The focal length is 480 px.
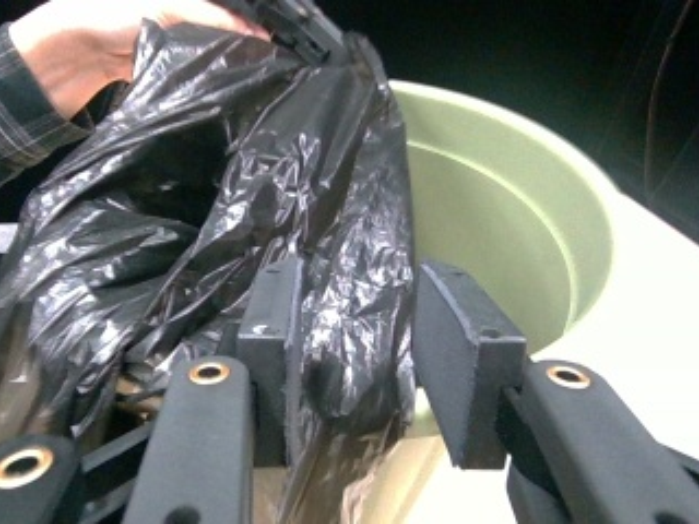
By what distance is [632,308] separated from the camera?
0.418 m

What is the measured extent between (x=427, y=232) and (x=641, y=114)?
4.638ft

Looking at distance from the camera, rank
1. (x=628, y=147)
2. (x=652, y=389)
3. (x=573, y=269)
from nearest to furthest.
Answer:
(x=573, y=269), (x=652, y=389), (x=628, y=147)

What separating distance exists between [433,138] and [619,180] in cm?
151.1

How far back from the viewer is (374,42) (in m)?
1.117

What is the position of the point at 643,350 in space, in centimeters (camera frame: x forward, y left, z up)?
(38.5, -22.6, -6.9)

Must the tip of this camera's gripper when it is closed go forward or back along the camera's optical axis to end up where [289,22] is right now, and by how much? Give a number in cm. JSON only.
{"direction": "forward", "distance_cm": 17.1}

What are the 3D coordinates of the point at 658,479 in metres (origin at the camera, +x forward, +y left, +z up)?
(0.054, -0.033, -0.024)

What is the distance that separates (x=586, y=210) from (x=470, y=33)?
113.8 cm

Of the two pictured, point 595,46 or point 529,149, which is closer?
point 529,149

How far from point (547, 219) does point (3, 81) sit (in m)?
0.331

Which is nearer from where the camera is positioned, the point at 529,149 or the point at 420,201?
the point at 529,149

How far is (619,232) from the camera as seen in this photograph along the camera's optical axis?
0.183 meters

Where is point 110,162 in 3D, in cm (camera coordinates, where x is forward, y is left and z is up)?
(16.7, 8.8, 3.6)

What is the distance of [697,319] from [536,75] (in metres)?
1.087

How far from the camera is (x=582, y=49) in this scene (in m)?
1.318

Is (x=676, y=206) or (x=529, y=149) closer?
(x=529, y=149)

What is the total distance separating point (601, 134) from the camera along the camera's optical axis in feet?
4.734

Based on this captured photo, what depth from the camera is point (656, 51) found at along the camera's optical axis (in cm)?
129.3

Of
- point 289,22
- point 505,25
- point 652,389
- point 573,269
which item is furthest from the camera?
point 505,25

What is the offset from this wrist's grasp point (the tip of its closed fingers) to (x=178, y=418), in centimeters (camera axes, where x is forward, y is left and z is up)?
(-5.5, 2.1, -1.3)

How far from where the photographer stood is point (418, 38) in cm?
114.7

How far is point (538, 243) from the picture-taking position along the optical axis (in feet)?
0.776

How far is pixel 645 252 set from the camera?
478 mm

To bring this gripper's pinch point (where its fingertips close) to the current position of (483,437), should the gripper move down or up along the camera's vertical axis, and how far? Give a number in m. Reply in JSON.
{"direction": "down", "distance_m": 0.022}

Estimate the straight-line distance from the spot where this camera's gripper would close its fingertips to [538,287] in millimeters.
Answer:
153

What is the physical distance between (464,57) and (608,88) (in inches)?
18.61
